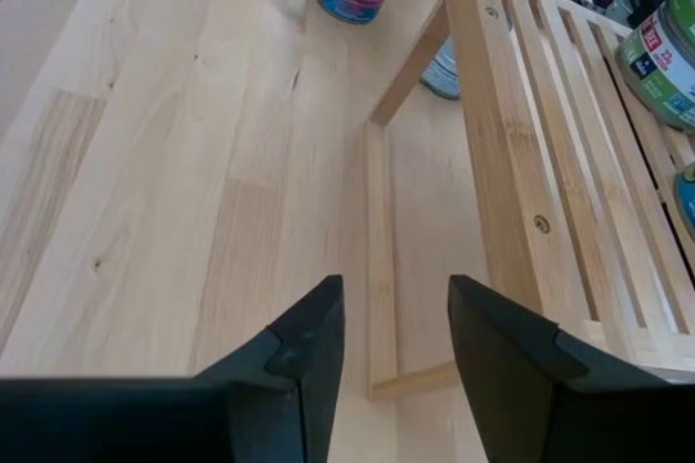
how much do we shift the wrist sideways to center the fingers on the can at (x=675, y=88)
(Unit: m)
It comes to 0.181 metres to the right.

What vertical jog, in the tool frame, puts the fingertips in line with the can at (x=675, y=88)? (Unit: m)
Estimate: 0.049 metres up.

0.09 metres forward along the gripper axis — would that still leave it short of the can at (x=675, y=88)? True or false?
true

